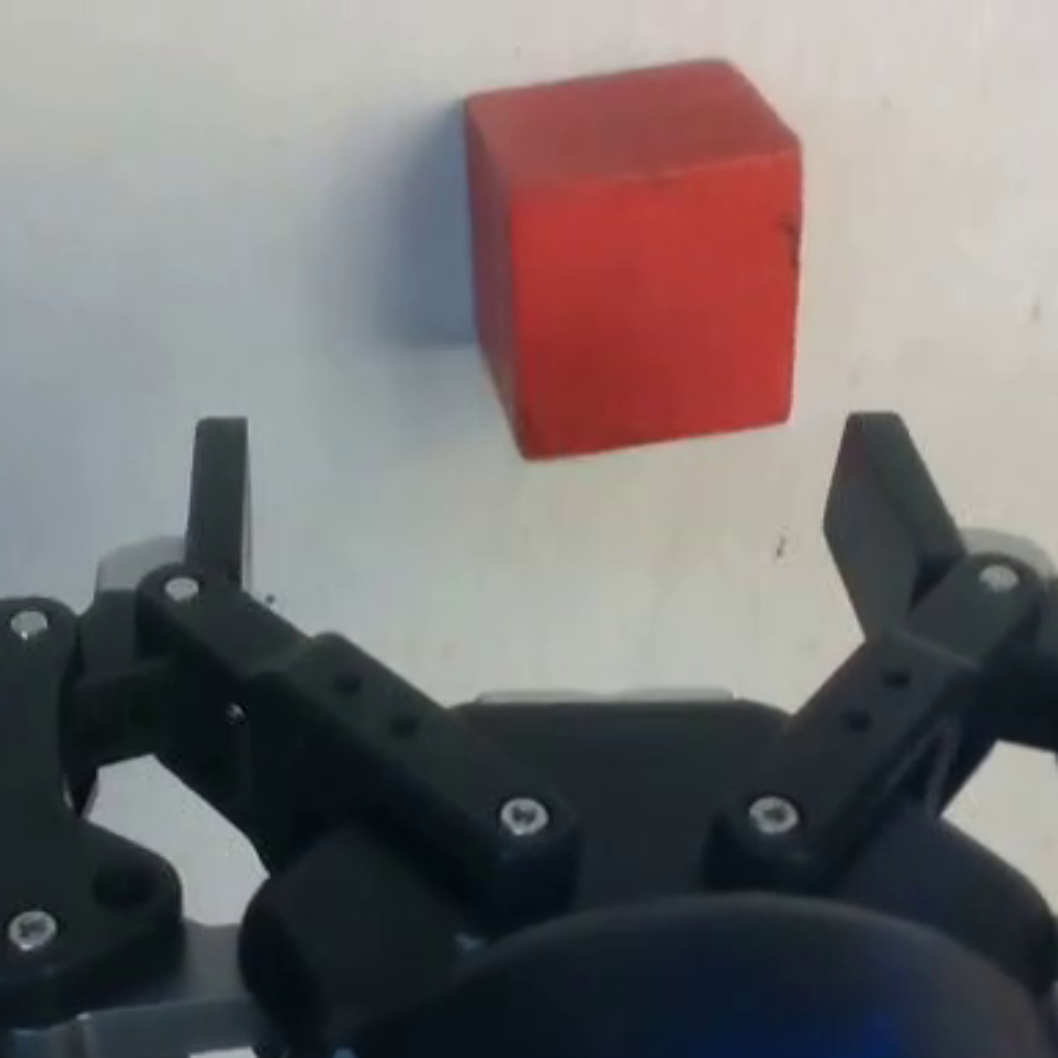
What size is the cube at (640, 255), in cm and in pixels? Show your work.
True size ≈ 6.6 cm
Opposite edges: (616, 74), (666, 443)
Size in the image = sqrt((666 - 616)^2 + (443 - 74)^2) = 372 px
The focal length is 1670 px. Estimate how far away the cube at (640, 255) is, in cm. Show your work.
Distance = focal length * true size / size in the image = 1670 * 6.6 / 372 = 29.6 cm
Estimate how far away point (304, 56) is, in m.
0.296
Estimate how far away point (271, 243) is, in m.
0.316
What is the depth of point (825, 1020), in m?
0.111
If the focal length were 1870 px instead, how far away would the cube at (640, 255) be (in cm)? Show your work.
Distance = focal length * true size / size in the image = 1870 * 6.6 / 372 = 33.2 cm
